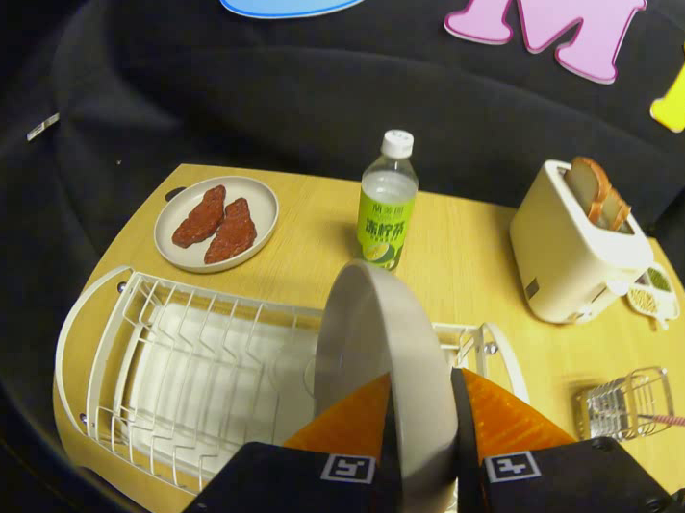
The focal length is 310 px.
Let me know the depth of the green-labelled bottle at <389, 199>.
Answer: 0.314 m
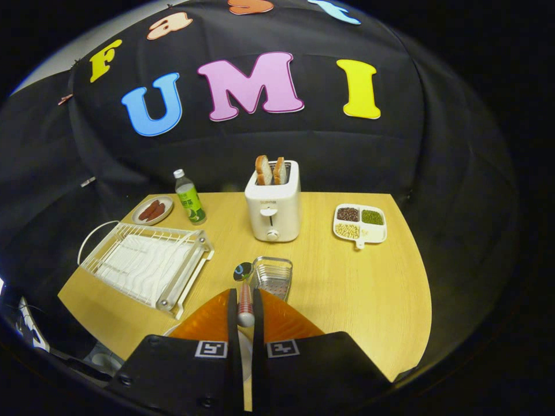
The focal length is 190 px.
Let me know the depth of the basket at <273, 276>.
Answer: 0.374 m
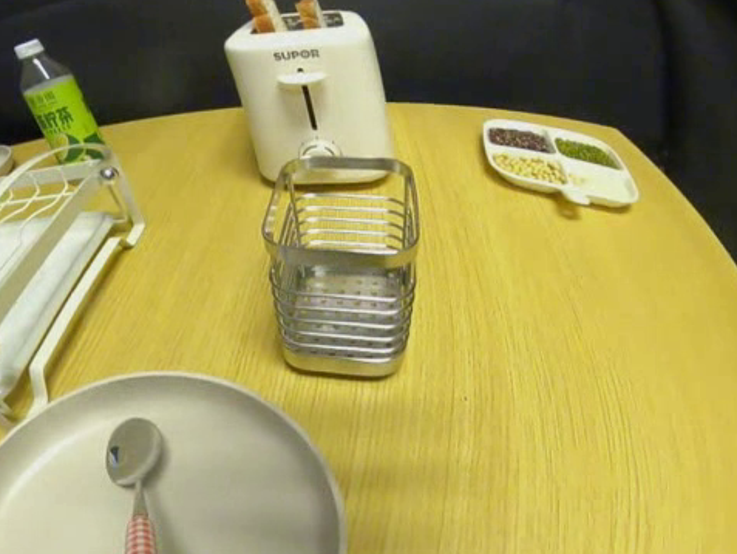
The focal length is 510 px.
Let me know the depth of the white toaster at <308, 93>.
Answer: 0.385 m
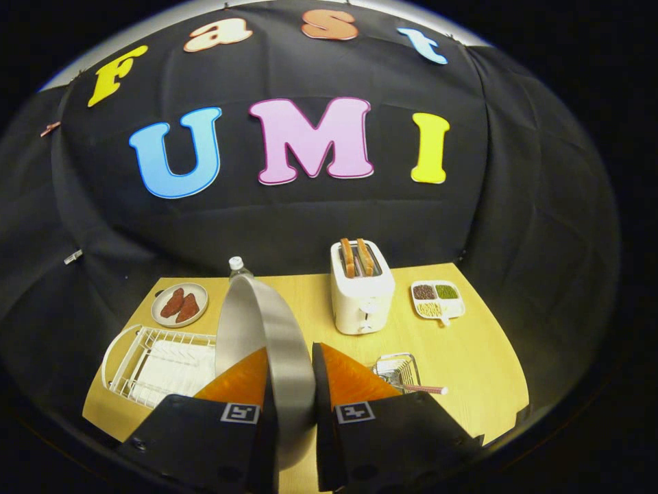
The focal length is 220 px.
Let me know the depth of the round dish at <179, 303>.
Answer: 0.547 m
